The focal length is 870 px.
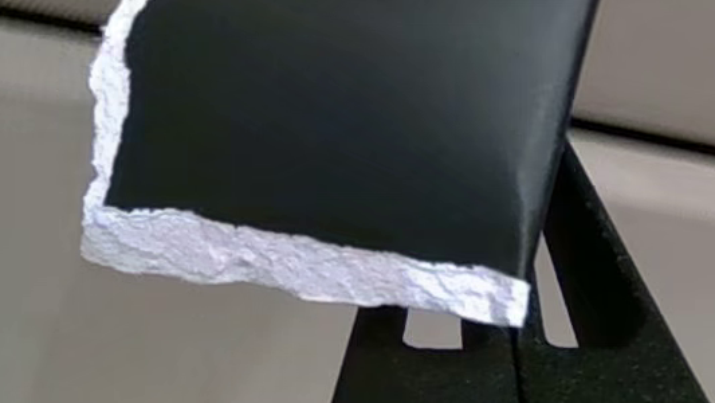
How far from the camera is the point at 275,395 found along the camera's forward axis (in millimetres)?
311

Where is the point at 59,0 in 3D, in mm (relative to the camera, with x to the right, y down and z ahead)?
(-60, -41, 177)

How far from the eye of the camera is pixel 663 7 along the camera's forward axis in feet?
0.567

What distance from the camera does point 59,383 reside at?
0.985 ft

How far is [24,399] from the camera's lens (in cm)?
31.2

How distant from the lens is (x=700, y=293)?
234 mm

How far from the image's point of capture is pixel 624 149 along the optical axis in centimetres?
20.4

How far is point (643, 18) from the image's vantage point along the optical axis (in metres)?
0.176

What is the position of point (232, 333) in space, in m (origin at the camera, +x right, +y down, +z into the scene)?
(-0.037, 0.038, 0.269)

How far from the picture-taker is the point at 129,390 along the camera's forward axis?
30.4 cm

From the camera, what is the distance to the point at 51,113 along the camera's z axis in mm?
183
